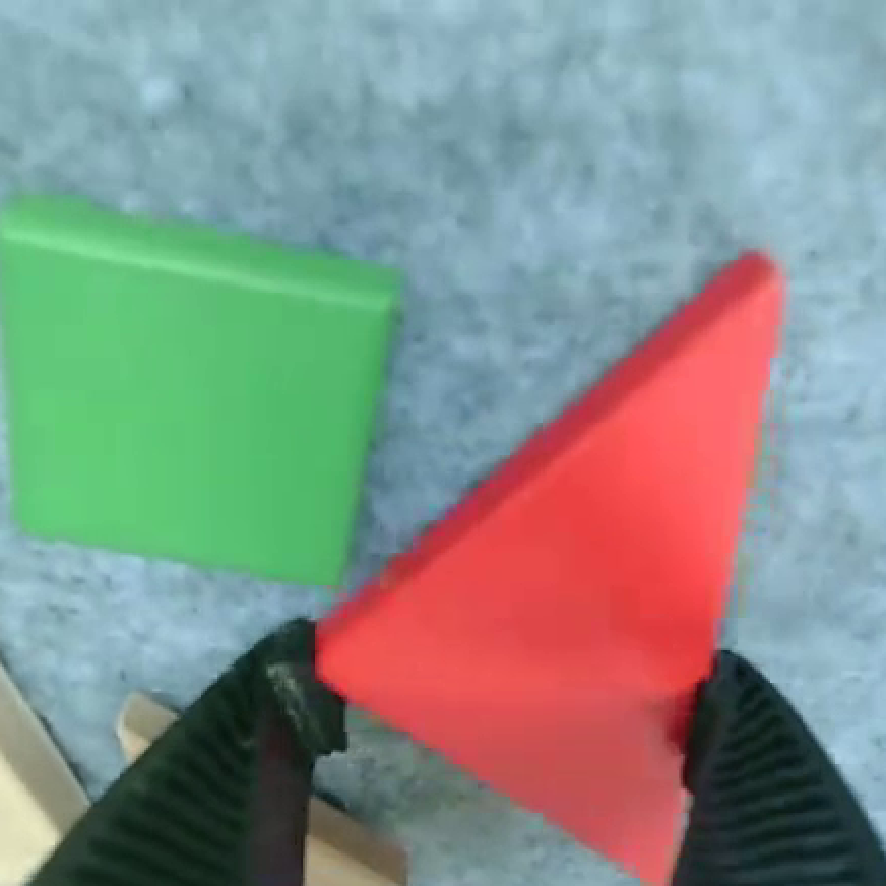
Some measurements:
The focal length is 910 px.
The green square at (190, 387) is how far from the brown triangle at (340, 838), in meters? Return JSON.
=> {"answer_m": 0.074}
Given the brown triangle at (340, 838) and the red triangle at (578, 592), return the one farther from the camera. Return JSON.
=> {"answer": "brown triangle"}
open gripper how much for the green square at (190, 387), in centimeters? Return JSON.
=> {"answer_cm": 3.4}
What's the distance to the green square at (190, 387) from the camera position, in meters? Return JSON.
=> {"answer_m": 0.086}
